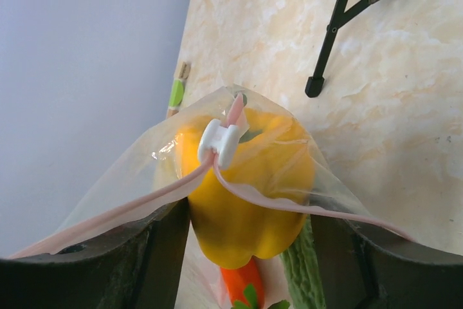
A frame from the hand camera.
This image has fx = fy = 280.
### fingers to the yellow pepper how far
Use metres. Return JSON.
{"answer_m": 0.023}

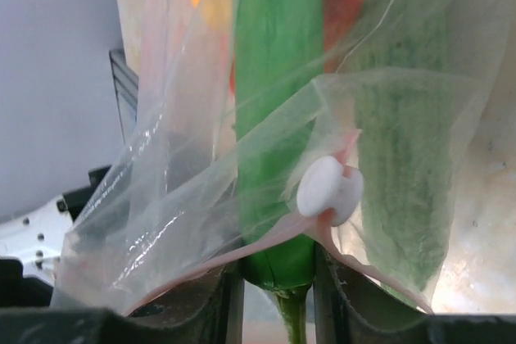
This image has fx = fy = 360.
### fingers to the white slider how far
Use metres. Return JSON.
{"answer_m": 0.051}

